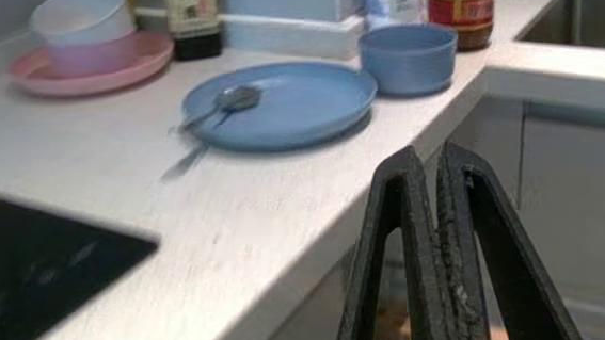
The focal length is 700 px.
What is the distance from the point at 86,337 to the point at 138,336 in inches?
1.25

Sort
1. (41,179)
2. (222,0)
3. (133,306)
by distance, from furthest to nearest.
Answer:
1. (222,0)
2. (41,179)
3. (133,306)

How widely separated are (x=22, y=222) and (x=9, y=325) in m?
0.140

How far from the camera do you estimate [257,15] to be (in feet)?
3.219

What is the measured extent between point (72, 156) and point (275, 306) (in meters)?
0.322

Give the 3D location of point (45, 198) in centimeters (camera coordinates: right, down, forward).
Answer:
(-22.5, 2.6, 63.8)

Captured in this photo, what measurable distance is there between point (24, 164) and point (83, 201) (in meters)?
0.117

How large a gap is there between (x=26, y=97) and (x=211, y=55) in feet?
0.791

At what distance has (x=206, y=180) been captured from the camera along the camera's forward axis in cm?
64.3

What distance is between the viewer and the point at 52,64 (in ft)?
2.851

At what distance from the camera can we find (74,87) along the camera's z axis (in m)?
0.851

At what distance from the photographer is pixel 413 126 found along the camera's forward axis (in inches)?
28.06

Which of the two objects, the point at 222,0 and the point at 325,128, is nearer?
the point at 325,128

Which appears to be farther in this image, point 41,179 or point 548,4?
point 548,4

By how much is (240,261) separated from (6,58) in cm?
60.7

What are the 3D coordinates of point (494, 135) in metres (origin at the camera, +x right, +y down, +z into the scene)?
(0.246, -0.044, 0.878)

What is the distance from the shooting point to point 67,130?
2.524 ft

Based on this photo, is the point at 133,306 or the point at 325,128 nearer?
the point at 133,306

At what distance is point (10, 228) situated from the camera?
57.2 centimetres

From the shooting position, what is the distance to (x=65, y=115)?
0.808m

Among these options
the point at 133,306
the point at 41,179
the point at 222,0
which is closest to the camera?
the point at 133,306

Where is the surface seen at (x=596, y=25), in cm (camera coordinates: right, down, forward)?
(53.2, -26.3, 122.2)

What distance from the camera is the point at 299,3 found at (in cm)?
94.0
